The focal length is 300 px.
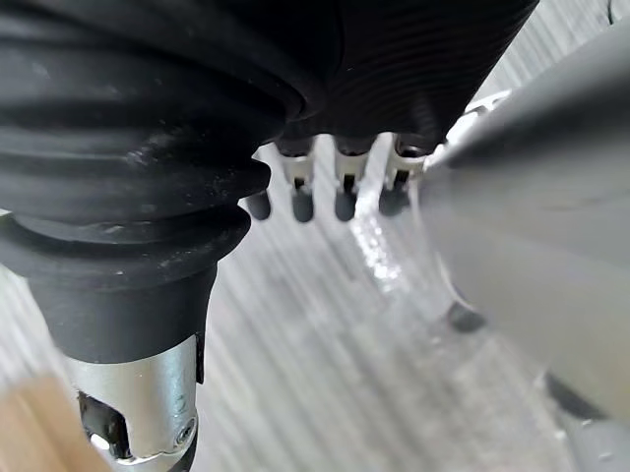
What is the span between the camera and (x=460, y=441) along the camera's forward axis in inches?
23.40

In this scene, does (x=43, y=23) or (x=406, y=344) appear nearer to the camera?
(x=43, y=23)

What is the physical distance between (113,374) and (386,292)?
0.578 m

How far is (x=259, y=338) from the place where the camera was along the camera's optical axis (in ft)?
1.975

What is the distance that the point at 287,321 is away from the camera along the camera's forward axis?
1.980 feet

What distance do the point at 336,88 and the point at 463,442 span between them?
0.741 meters

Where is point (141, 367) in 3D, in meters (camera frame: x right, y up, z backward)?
(-0.038, -0.027, -0.068)

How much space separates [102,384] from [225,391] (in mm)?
605

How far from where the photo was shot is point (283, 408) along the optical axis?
602 millimetres

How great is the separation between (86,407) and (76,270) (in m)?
0.040

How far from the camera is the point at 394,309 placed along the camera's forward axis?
1.975 ft

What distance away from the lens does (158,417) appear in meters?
0.076

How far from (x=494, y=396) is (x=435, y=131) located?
26.92 inches

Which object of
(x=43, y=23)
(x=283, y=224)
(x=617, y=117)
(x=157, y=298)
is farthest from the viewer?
(x=283, y=224)

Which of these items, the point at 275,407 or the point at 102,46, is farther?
the point at 275,407

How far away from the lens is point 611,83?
0.365 ft

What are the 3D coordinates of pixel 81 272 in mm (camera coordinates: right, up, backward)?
(-40, -4, -52)

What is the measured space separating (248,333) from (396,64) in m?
0.594

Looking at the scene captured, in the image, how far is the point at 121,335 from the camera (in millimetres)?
63

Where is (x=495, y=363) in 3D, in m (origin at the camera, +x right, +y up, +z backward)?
(0.373, -0.230, -0.592)

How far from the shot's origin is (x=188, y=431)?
8.7cm

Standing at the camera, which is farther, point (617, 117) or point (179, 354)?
point (617, 117)

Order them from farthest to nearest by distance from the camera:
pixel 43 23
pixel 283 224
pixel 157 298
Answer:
pixel 283 224, pixel 157 298, pixel 43 23
